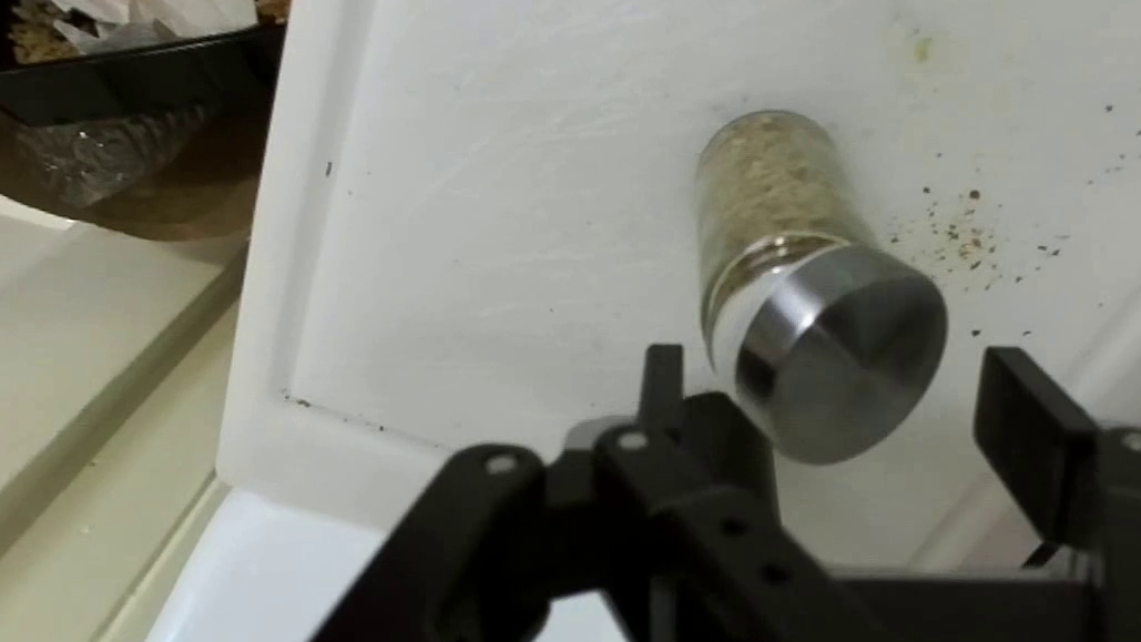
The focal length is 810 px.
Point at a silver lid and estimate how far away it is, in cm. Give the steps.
Location: (844, 340)
Endpoints: (776, 444), (902, 263)
Apparent size = √((902 − 776)² + (444 − 263)²) = 221 px
True size ≈ 4.2 cm
Distance from the camera = focal length × true size ÷ apparent size = 810 × 4.2 ÷ 221 = 15.4 cm
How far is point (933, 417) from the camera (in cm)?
29.0
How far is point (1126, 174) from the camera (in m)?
0.240
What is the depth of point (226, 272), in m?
0.532
